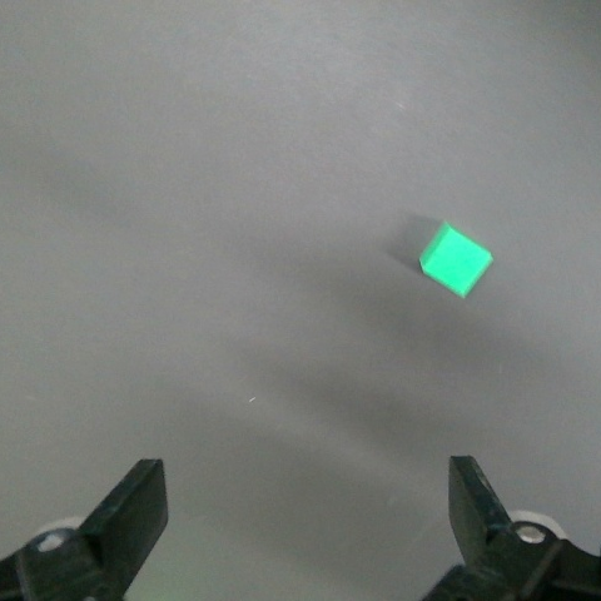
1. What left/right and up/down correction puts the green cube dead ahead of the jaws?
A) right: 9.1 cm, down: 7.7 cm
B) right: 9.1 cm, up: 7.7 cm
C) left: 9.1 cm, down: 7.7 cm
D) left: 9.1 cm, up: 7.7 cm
B) right: 9.1 cm, up: 7.7 cm
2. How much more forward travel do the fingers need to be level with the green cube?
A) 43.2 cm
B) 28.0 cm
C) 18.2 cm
C) 18.2 cm
